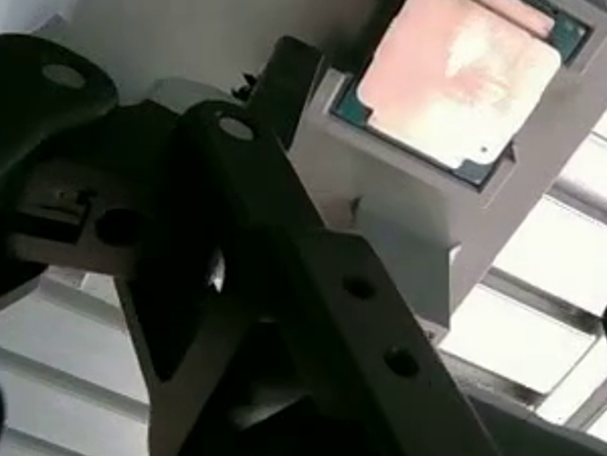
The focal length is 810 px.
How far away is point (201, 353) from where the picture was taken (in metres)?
0.10

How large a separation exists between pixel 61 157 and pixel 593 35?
5.71 inches

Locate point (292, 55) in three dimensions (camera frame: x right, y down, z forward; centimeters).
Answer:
(-0.2, -2.8, 13.5)

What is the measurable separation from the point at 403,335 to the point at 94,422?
26.8 cm

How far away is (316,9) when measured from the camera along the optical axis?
0.21 metres

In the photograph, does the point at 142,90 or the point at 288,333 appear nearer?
the point at 288,333

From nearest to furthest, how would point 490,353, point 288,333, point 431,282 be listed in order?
point 288,333 → point 431,282 → point 490,353

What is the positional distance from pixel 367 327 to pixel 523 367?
0.22m

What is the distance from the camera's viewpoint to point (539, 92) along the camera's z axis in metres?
0.20

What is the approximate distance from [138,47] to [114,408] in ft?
0.50

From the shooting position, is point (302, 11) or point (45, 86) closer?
point (45, 86)

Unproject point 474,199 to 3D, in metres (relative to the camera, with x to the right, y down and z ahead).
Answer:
(0.049, -0.008, 0.225)

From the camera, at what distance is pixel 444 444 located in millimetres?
70

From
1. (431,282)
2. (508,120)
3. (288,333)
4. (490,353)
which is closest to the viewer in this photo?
(288,333)

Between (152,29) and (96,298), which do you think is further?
(96,298)

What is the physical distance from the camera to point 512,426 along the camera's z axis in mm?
83

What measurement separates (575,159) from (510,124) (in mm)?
39

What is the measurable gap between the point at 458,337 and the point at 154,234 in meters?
0.19

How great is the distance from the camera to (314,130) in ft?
0.77

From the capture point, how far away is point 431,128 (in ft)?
0.70

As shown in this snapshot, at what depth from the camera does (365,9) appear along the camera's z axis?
0.21m

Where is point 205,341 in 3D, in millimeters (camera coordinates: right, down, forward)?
(-12, 14, 101)

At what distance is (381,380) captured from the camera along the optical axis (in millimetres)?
74
